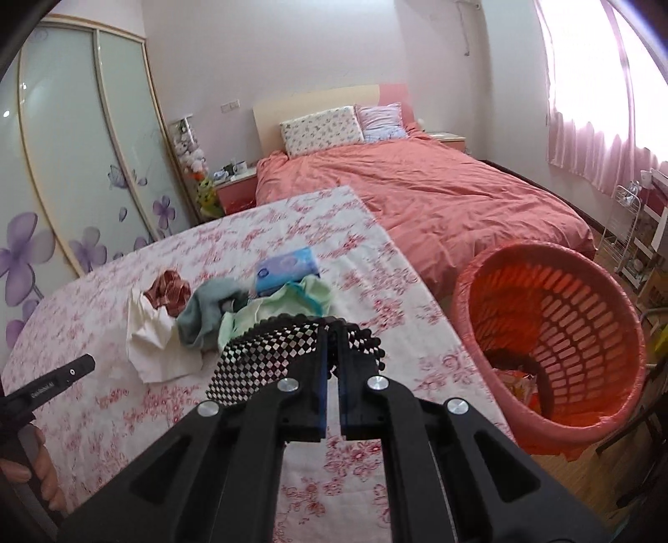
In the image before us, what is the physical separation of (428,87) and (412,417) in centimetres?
297.2

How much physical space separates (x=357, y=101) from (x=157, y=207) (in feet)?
6.463

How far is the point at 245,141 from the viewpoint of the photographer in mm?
2106

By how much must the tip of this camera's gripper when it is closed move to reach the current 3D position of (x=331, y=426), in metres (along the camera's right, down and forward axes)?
(-0.002, 0.072, 0.030)

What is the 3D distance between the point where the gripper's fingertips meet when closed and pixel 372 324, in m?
0.105

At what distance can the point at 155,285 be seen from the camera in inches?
11.64

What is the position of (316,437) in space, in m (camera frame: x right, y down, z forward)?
(-0.005, 0.048, 0.064)

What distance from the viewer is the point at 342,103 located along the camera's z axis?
77.75 inches

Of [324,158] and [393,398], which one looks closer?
[393,398]

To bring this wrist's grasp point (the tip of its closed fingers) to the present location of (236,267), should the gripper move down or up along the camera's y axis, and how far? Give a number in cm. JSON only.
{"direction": "up", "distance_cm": 4.4}

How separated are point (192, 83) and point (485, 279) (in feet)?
8.794

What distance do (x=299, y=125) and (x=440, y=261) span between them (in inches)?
72.84

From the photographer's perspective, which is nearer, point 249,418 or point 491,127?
point 249,418

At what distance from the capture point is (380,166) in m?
1.470

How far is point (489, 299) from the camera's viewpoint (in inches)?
12.73

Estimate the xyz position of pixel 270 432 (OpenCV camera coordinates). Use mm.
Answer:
(-16, 41, 56)

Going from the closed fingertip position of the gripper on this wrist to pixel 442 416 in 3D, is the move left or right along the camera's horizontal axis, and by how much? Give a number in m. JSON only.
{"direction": "right", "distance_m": 0.032}

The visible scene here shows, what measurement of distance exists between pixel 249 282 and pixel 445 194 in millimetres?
986

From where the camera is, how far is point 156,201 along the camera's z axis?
5.444 feet

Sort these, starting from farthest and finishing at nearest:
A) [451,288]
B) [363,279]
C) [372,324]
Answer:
[451,288] > [363,279] > [372,324]

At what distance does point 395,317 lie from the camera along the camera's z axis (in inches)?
9.03

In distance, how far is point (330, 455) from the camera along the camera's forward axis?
0.464 feet

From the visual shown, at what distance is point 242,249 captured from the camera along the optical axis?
380 mm

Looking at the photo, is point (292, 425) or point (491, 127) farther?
point (491, 127)

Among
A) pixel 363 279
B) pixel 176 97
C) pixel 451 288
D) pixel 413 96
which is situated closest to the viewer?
pixel 363 279

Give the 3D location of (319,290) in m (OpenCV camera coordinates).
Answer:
(-0.013, 0.017, 0.257)

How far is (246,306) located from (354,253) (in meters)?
0.147
